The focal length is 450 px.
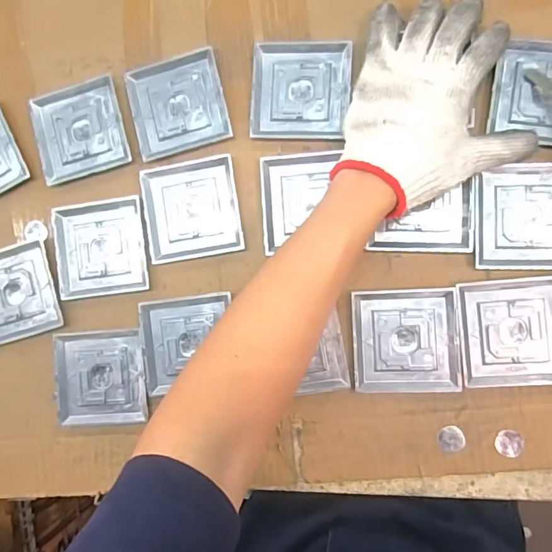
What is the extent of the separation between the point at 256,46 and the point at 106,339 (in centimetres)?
31.6

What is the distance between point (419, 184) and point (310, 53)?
171 millimetres

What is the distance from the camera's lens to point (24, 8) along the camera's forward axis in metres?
0.45

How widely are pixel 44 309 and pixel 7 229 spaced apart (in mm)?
90

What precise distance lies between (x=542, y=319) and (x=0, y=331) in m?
0.51

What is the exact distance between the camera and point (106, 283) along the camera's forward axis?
436mm

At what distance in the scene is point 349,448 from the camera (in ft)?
1.32

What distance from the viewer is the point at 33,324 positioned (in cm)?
44.7

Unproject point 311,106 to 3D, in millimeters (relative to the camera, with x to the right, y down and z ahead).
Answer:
(33, -156, 411)

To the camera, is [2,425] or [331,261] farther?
[2,425]

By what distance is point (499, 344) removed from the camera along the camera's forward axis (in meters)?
0.38

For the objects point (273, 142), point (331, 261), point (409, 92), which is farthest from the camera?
point (273, 142)

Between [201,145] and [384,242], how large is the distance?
0.19 metres

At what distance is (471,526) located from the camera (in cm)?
42.3

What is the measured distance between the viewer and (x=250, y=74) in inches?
16.51

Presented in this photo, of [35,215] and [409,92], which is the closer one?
[409,92]

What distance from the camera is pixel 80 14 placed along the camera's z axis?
0.44 m

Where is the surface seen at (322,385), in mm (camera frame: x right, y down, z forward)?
(42, 100, 406)

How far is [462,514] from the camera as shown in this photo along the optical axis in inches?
16.69

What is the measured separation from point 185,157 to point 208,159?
2.3cm

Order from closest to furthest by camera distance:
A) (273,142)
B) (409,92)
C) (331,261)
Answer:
(331,261)
(409,92)
(273,142)

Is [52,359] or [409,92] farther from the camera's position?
[52,359]

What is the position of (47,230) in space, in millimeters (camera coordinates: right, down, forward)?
(-227, -45, 444)
